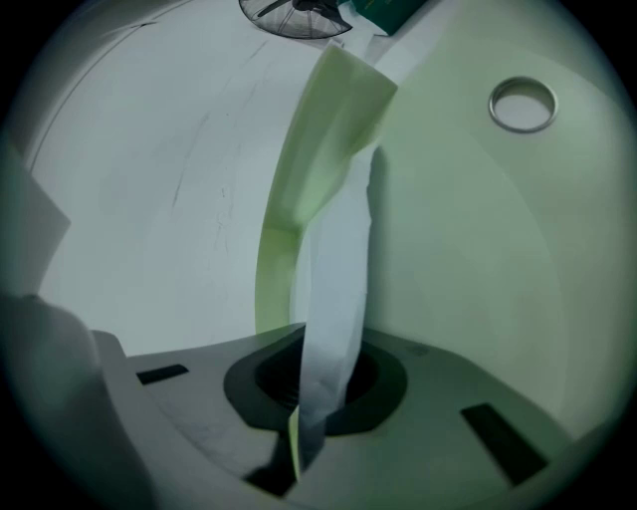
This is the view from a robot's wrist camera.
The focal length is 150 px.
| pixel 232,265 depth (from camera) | 0.37 m |
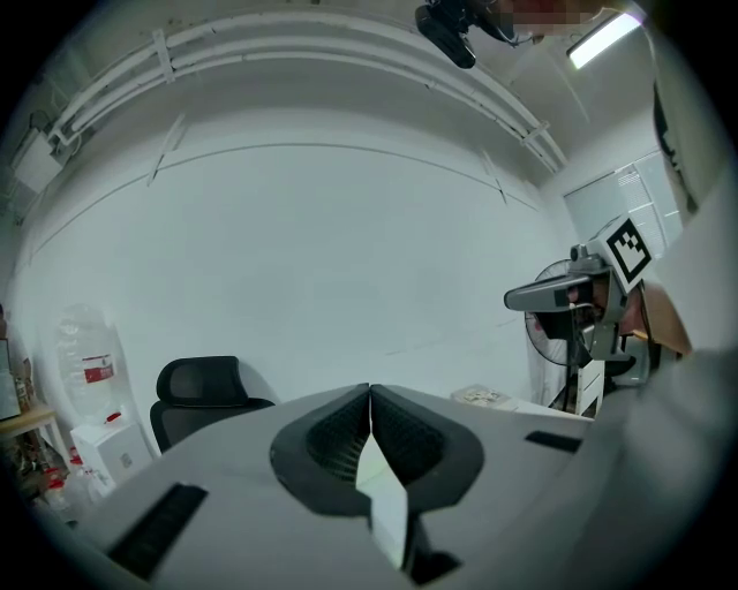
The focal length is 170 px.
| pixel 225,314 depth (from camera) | 0.54 m |
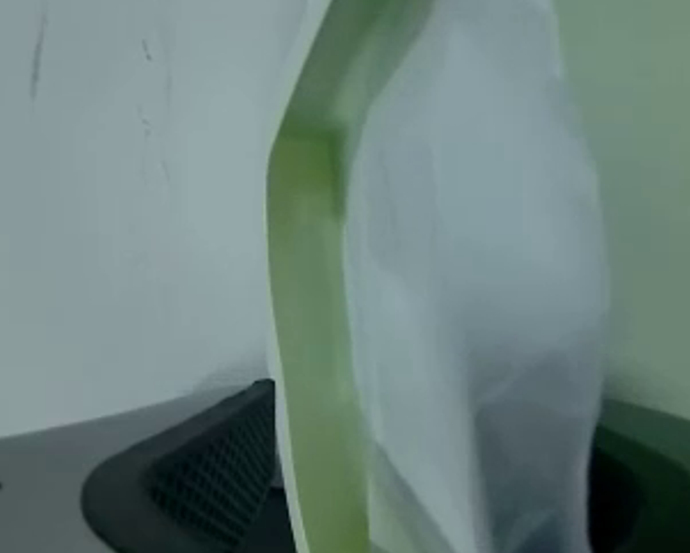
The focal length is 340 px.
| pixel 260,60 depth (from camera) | 0.38 m |
